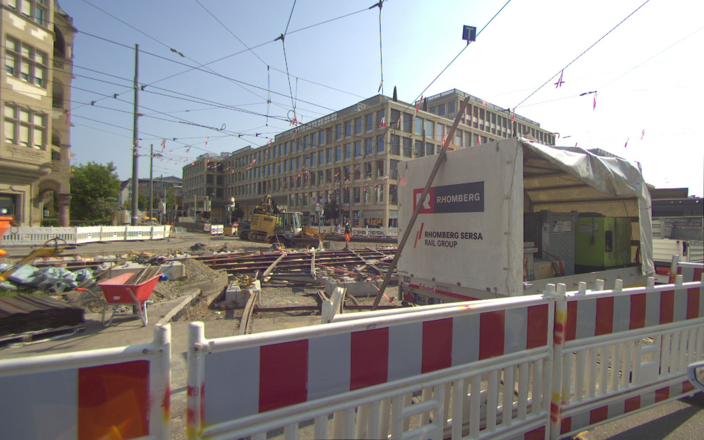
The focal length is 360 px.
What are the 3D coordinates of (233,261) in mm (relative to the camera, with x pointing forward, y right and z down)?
(15020, -5063, 1573)

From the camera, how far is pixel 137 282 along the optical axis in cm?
499

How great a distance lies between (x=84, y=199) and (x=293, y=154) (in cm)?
3733

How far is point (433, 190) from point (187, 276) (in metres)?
6.37

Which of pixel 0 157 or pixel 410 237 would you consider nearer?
pixel 410 237

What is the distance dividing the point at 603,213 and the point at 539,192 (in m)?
1.16

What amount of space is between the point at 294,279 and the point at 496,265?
894 centimetres

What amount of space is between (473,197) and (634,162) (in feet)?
10.6

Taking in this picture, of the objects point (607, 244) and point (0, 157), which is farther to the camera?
point (0, 157)

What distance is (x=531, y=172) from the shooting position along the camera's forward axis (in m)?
6.92

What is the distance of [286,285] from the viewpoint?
38.5ft

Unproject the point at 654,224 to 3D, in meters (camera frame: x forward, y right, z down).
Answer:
(8.19, 6.79, 0.03)

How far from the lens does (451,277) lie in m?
4.65

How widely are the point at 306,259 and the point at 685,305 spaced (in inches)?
515

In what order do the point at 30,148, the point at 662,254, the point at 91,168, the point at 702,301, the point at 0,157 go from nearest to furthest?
the point at 702,301
the point at 662,254
the point at 0,157
the point at 30,148
the point at 91,168

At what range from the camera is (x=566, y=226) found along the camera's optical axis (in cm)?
542

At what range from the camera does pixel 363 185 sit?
58.8 meters

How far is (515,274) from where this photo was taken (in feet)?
13.0

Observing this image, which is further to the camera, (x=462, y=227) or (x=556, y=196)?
(x=556, y=196)

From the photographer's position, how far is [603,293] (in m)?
5.35

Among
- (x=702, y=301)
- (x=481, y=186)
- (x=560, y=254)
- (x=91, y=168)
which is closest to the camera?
(x=702, y=301)

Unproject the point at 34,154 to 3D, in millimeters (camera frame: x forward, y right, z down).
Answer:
(21653, -19225, -3907)

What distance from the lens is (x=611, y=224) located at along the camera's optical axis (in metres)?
5.66
